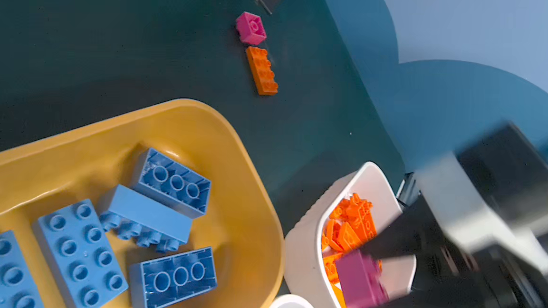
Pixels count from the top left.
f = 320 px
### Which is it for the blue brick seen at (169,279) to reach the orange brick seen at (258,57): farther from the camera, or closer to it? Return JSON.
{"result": "farther"}

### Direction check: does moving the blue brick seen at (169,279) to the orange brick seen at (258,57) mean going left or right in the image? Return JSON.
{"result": "right"}

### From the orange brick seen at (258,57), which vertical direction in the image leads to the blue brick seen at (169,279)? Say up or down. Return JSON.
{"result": "down"}

